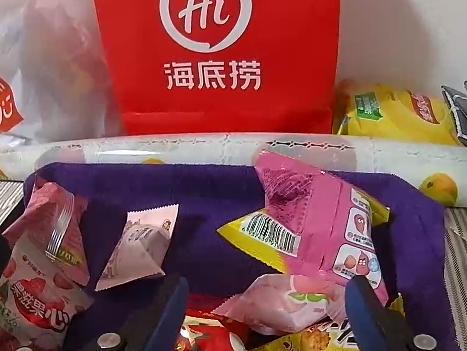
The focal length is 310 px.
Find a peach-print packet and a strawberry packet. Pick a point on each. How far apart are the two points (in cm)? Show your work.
Peach-print packet: pixel (286, 303), depth ~ 14.1 cm
Strawberry packet: pixel (28, 312), depth ~ 13.5 cm
Difference across the image ~ 15.0 cm
Depth difference = 14.1 - 13.5 = 0.6 cm
Total distance = sqrt(difference across the image**2 + depth difference**2) = sqrt(15.0**2 + 0.6**2) = 15.0 cm
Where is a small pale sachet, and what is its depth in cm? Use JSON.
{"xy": [139, 250], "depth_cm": 19.4}
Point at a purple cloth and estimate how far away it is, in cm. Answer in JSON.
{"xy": [211, 205], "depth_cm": 24.7}
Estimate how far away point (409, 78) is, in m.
0.339
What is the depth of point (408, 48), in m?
0.315
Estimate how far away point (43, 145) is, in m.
0.278
